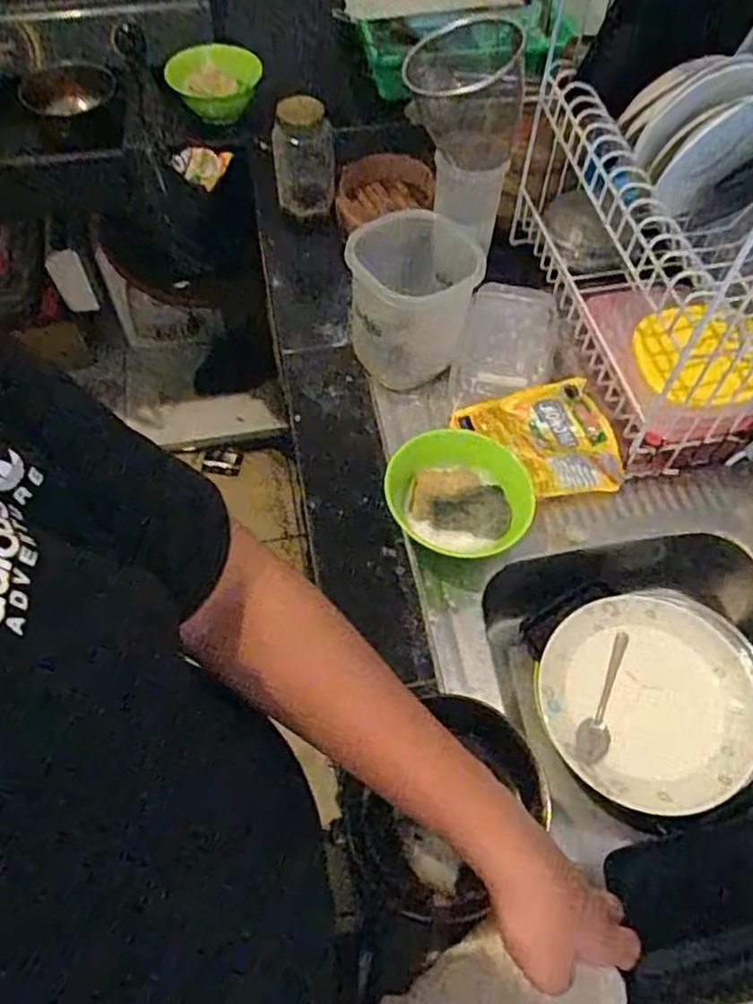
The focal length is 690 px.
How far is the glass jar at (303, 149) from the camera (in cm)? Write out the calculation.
Edges: (296, 94), (308, 219)
Actual span ≈ 17.6 cm
Apparent span = √((308 - 296)² + (219 - 94)²) = 126 px
Depth = focal length × actual span / apparent span = 690 × 17.6 / 126 = 96.4 cm
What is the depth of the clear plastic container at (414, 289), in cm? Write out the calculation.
Edges: (407, 210), (407, 392)
Actual span ≈ 21.3 cm
Apparent span = 392 - 210 = 182 px
Depth = focal length × actual span / apparent span = 690 × 21.3 / 182 = 80.8 cm
